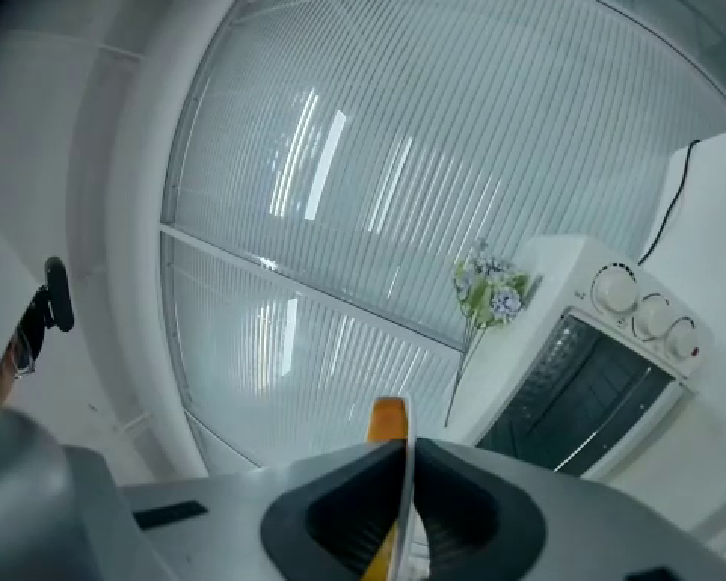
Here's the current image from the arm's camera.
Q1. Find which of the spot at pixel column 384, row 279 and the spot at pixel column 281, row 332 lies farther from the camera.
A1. The spot at pixel column 281, row 332.

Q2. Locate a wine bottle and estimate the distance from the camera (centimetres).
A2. I don't see the wine bottle anywhere in the frame.

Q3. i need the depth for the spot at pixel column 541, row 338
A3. 18.7 cm.

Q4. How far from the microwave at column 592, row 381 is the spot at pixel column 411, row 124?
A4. 68.3 cm.

